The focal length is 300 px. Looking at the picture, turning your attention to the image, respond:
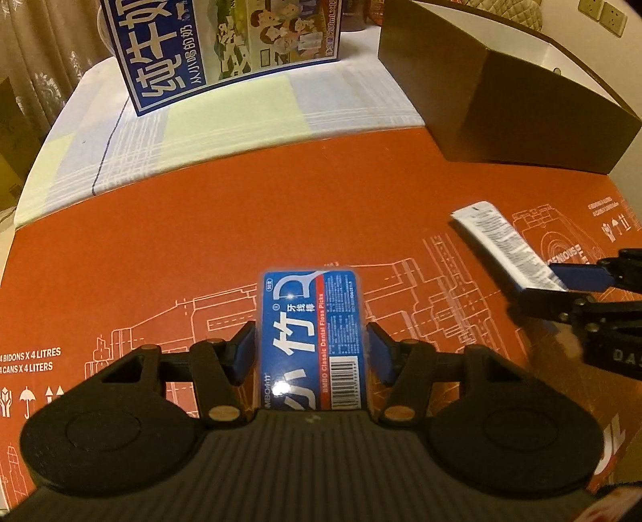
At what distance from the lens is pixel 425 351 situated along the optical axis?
0.093 m

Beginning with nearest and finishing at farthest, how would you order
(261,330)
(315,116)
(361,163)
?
(261,330) < (361,163) < (315,116)

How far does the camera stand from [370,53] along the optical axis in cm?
37.9

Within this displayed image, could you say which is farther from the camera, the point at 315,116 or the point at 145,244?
the point at 315,116

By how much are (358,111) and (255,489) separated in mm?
319

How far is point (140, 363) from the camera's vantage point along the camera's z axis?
82mm

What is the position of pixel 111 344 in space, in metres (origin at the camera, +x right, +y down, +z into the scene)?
(-0.133, 0.059, 0.160)

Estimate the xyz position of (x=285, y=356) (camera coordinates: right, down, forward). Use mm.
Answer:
(-12, 44, 126)

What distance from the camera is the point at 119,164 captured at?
24.5 cm

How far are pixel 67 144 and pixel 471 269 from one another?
0.462 metres

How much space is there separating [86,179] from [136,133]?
0.076m

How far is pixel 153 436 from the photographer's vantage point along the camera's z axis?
0.156ft

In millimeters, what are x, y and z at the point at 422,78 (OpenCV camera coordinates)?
(117, -189, 265)

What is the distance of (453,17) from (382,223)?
231 mm

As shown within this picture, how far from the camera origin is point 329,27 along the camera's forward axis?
302 millimetres

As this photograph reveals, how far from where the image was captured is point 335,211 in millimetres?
219

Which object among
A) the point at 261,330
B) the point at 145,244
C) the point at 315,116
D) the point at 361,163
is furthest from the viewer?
the point at 315,116

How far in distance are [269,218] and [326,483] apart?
189 mm

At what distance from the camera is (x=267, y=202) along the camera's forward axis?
22.3 centimetres

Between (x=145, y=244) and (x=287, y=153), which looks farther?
(x=287, y=153)

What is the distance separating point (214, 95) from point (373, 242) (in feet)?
0.847

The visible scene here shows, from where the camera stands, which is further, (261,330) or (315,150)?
(315,150)

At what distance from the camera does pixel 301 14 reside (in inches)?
10.75
